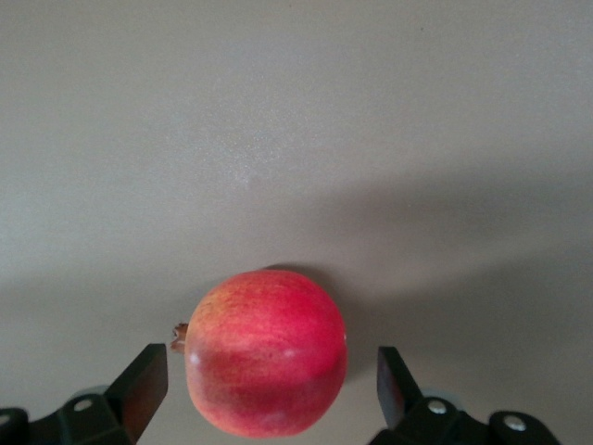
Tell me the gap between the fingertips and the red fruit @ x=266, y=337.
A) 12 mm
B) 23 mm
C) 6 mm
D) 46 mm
B) 23 mm
